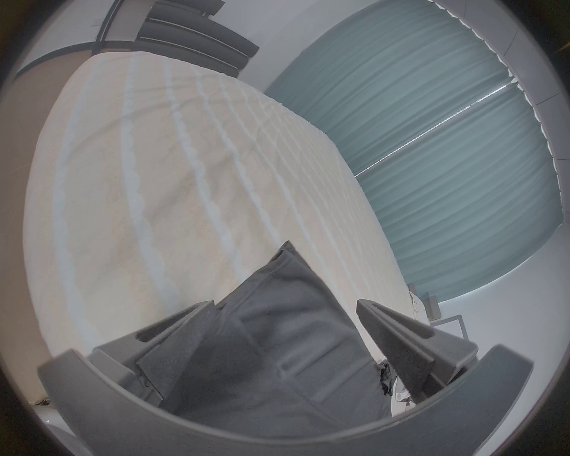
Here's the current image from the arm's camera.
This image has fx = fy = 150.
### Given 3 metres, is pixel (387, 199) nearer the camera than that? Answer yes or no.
Yes

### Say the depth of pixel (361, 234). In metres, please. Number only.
0.55

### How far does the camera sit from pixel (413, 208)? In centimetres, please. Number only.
118

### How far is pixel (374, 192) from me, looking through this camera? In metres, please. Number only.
1.36

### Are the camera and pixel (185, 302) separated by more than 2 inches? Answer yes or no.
Yes

